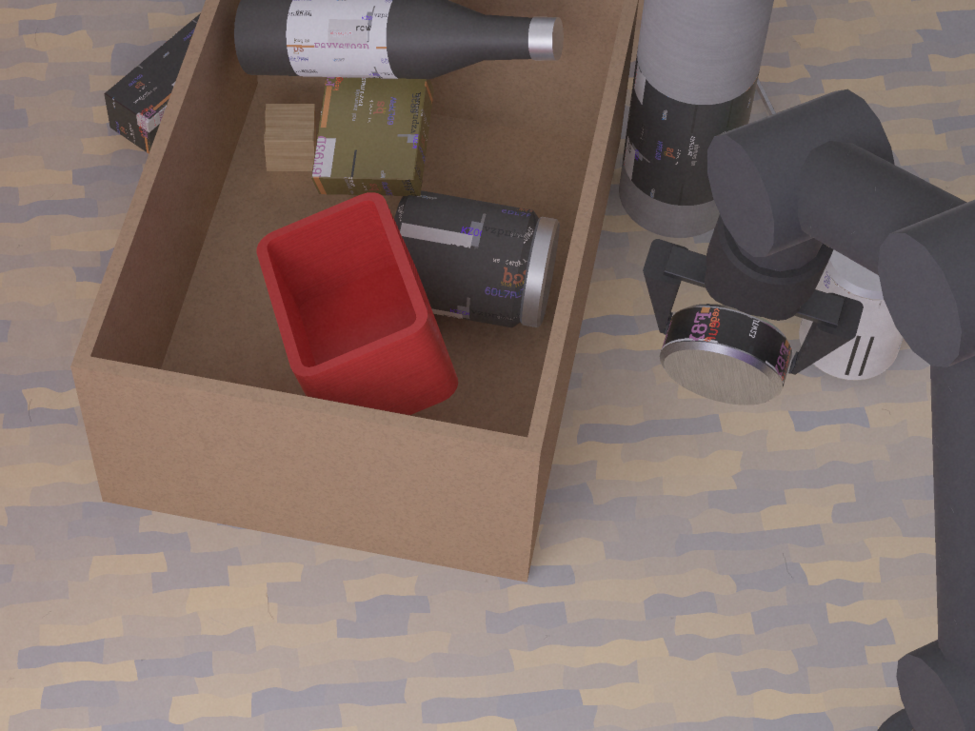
[request] What's the depth of the jar near column 480, row 257 in this frame? Tell me briefly.
[reply] Close to 1.51 meters.
[request] Can you estimate how far the can near column 726, row 354 is from the bin near column 354, row 306? Tell me briefly.
[reply] Close to 0.27 meters.
[request] How much distance separates the camera from the bin near column 354, row 306? Tell me briefly.
[reply] Looks like 1.49 meters.
[request] Estimate the distance from the camera to the can near column 726, row 354. Answer in a sentence.
[reply] The can near column 726, row 354 sits about 1.40 meters away.
[request] Estimate the true distance between the jar near column 480, row 257 and the box near column 372, row 136. Answer in a sentence.
[reply] I get 0.12 meters.
[request] Distance between the point at column 368, row 335 and the point at column 528, row 222 please
Tell me briefly.
[reply] Approximately 0.15 meters.
